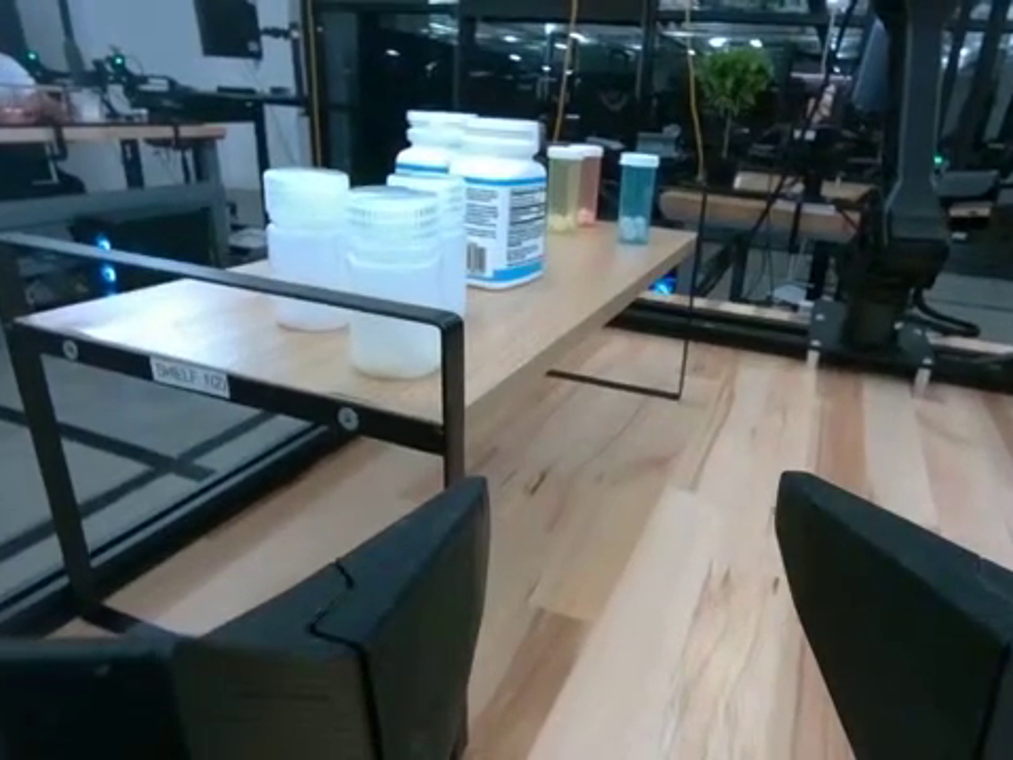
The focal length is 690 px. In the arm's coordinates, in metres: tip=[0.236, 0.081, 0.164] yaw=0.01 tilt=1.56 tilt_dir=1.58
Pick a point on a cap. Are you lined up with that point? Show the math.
Cap: pixel (632, 159)
Spot straight below the gripper: below the picture
Offset right in the picture: about 0.028 m
Offset up in the picture: about 0.409 m
Picture right, in the arm's axes = (cos(yaw), sin(yaw)) = (cos(0.01), sin(0.01)) = (1.000, 0.010)
Picture up, in the arm's axes = (-sin(yaw), cos(yaw)) = (-0.010, 1.000)
Move = offset right * picture right + offset up * picture up = 0.028 * (1.000, 0.010) + 0.409 * (-0.010, 1.000) = (0.024, 0.409) m
Target = tip + move = (0.236, 0.081) + (0.024, 0.409) = (0.260, 0.490) m
Length of the move = sqrt(0.024^2 + 0.409^2) = 0.410 m
Lined up (within 0.02 m)? 0.410 >= 0.02, so no
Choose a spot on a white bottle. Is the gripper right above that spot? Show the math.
White bottle: pixel (501, 169)
Spot straight below the gripper: below the picture
Offset right in the picture: about -0.048 m
Offset up in the picture: about 0.256 m
Picture right, in the arm's axes = (cos(yaw), sin(yaw)) = (cos(0.01), sin(0.01)) = (1.000, 0.010)
Picture up, in the arm's axes = (-sin(yaw), cos(yaw)) = (-0.010, 1.000)
Move = offset right * picture right + offset up * picture up = -0.048 * (1.000, 0.010) + 0.256 * (-0.010, 1.000) = (-0.051, 0.256) m
Target = tip + move = (0.236, 0.081) + (-0.051, 0.256) = (0.185, 0.337) m
Length of the move = sqrt((-0.051)^2 + 0.256^2) = 0.261 m
Lined up (within 0.02 m)? 0.261 >= 0.02, so no
